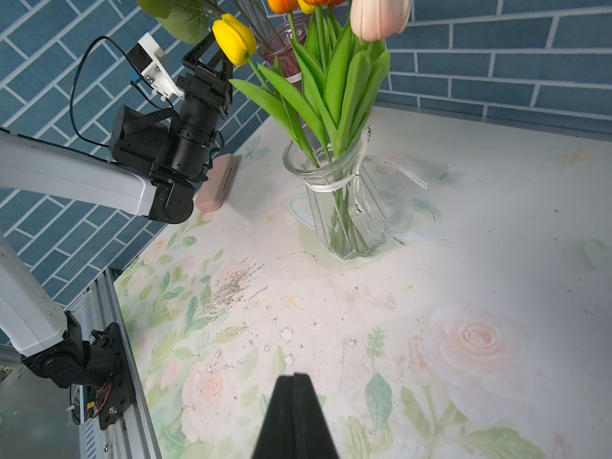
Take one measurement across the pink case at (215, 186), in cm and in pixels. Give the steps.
Real span ≈ 16.3 cm
Endpoints: (204, 211), (230, 154)
Apparent span = √((230 - 204)² + (211 - 154)²) = 63 px
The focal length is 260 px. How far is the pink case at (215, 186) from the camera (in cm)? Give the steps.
Depth = focal length × real span / apparent span = 260 × 16.3 / 63 = 67.3 cm
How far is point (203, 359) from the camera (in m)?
0.440
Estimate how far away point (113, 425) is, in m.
0.452
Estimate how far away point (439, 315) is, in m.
0.321
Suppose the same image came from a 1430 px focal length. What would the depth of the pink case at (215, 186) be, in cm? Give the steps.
Depth = focal length × real span / apparent span = 1430 × 16.3 / 63 = 370.0 cm
